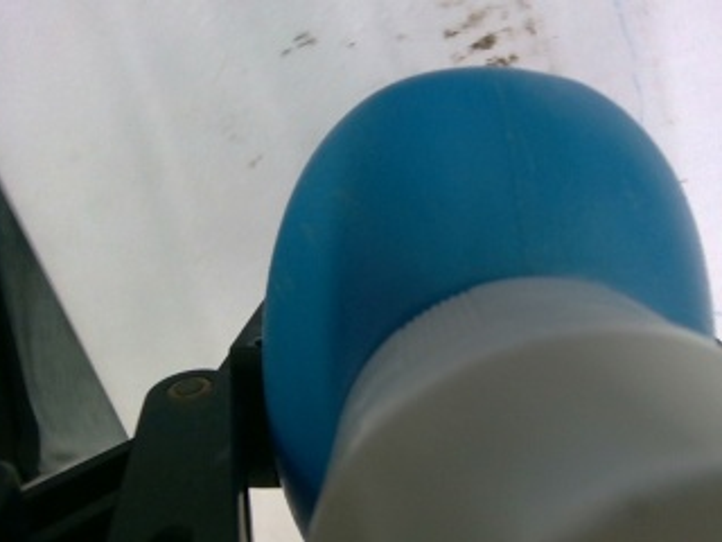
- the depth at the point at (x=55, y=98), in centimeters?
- It's about 23.9 cm away.
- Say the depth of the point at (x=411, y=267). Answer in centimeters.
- It's roughly 8.3 cm from the lens.
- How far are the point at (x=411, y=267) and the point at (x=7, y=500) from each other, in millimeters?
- ~64 mm
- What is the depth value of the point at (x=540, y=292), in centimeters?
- Close to 7.6 cm.
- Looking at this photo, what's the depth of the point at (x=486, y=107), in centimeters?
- Around 8.7 cm.
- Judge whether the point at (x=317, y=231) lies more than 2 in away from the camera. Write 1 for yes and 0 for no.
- 1
